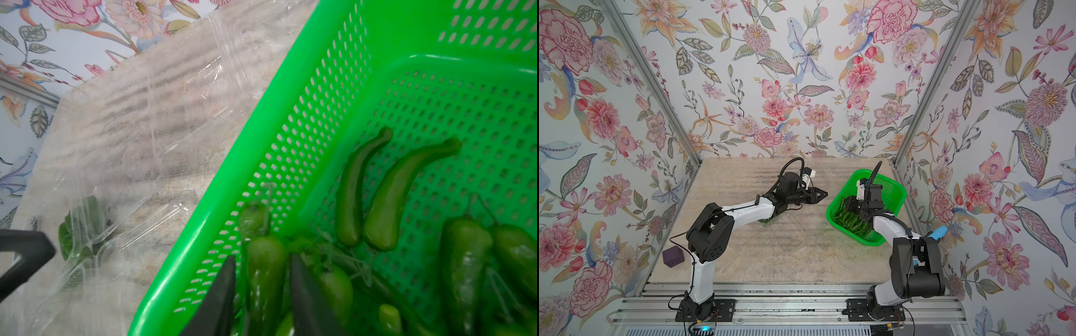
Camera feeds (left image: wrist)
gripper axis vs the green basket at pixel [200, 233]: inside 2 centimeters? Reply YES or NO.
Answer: NO
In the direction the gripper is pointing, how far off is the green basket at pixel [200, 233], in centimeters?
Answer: 3 centimeters
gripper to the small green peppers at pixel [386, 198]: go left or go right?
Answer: right
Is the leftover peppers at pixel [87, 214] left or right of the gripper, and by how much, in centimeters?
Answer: left 34 centimeters
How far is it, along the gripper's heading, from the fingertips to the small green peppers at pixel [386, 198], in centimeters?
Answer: 4 centimeters
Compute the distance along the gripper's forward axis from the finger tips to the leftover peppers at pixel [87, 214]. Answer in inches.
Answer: 9 inches
